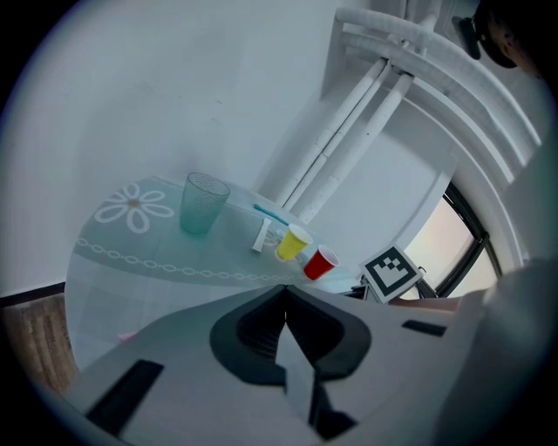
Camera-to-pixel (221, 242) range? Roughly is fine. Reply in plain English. It's roughly 0.25 m from the lens.
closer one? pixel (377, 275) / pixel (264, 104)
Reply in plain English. Pixel (377, 275) is in front.
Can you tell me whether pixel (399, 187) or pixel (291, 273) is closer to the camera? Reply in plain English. I'd say pixel (291, 273).
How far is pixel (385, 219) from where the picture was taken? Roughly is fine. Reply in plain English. Looks like 0.73 m.
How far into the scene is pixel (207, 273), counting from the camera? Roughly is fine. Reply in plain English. Estimated at 0.18 m.
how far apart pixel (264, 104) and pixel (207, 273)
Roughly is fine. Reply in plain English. It comes to 0.79 m.
